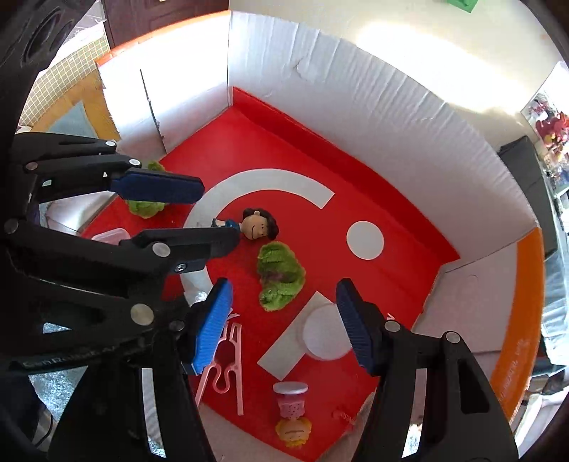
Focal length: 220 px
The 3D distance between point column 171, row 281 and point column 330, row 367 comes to 12.6cm.
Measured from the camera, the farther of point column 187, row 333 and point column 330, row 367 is point column 330, row 367.
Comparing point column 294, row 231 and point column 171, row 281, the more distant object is point column 294, row 231.
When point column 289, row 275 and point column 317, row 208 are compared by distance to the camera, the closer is point column 289, row 275.
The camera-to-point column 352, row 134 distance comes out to 15.4cm.
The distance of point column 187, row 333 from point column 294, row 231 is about 11.5cm.
